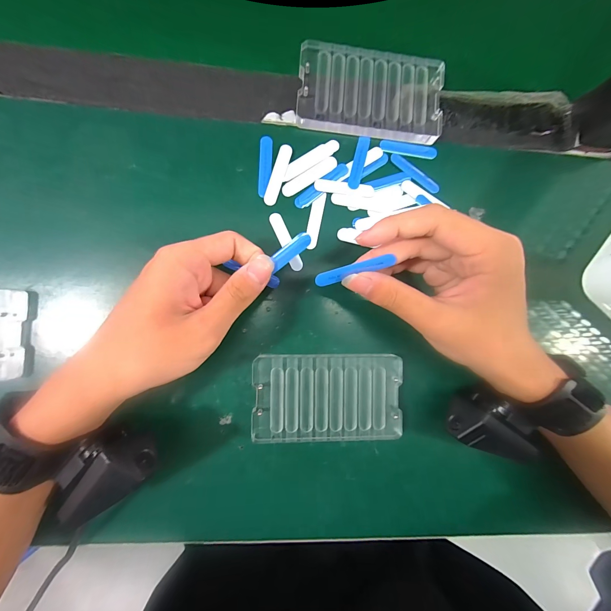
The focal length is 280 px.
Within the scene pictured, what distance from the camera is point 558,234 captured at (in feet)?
0.838

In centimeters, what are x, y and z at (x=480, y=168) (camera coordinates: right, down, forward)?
(15.8, -12.5, 25.7)

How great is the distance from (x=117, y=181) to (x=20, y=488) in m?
0.213

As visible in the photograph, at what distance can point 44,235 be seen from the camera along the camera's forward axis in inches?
8.76

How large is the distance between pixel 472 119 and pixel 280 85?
173mm

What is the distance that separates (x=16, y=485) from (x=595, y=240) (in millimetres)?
471

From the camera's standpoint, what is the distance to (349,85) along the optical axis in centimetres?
23.4

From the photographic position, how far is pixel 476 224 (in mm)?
152

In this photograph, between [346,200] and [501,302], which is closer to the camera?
[501,302]

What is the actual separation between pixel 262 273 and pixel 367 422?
147 millimetres

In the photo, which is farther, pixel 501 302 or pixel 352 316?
pixel 352 316

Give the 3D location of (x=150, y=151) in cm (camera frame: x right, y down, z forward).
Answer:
(-12.6, -12.5, 22.9)

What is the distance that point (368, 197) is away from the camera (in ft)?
0.795

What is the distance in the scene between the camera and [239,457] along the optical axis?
0.229m

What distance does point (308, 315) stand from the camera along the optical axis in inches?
9.40

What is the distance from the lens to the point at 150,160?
0.229m

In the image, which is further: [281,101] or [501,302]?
[281,101]

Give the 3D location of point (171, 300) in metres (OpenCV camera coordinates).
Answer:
(-0.076, -0.003, 0.160)

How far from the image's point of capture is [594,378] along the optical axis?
0.272m

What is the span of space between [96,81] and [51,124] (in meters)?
0.049

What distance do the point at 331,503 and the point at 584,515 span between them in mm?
215
